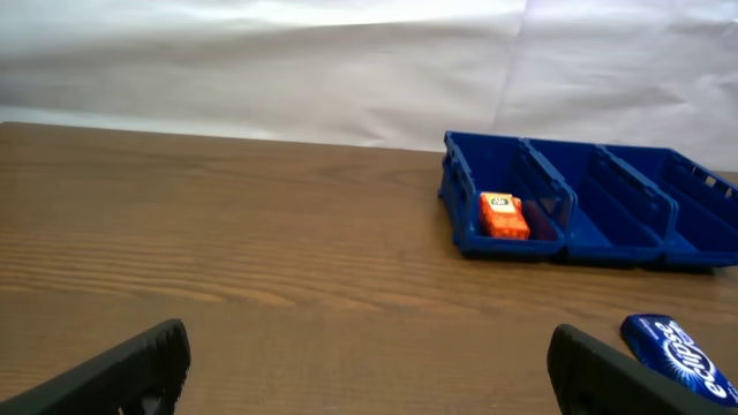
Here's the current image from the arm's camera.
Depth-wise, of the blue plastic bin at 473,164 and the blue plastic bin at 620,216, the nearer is the blue plastic bin at 620,216.
